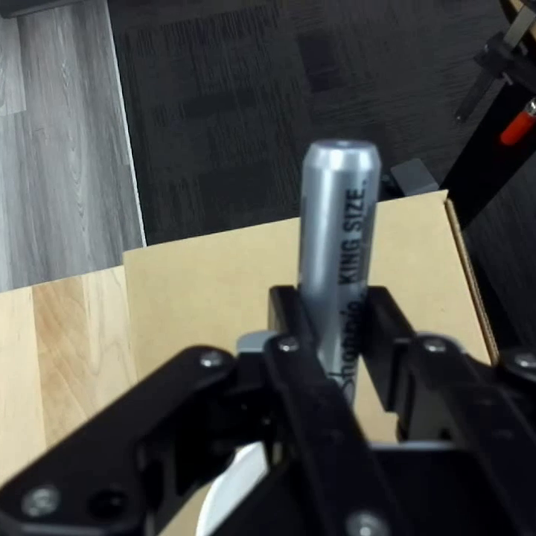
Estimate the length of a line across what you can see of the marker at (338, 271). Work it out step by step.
Physical span ≈ 2.0 cm
Endpoints: (299, 269), (369, 273)
Span in the image = sqrt((369 - 299)^2 + (273 - 269)^2) = 70 px
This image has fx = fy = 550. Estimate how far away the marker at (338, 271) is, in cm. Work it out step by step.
Depth = focal length * physical span / span in the image = 550 * 2.0 / 70 = 15.7 cm
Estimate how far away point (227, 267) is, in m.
0.342
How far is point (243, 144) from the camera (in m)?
1.388
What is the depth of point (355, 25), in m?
1.447
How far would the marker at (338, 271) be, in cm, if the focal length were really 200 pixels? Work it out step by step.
Depth = focal length * physical span / span in the image = 200 * 2.0 / 70 = 5.7 cm
